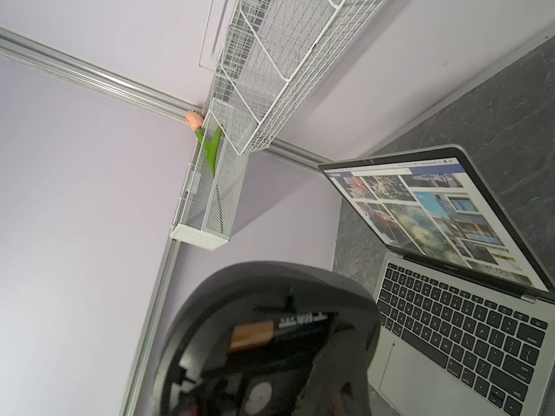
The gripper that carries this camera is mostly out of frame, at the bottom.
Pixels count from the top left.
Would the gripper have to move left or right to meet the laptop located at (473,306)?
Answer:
right
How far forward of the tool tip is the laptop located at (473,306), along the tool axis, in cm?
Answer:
28.2 cm
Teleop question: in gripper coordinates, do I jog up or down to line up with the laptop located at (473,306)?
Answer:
down
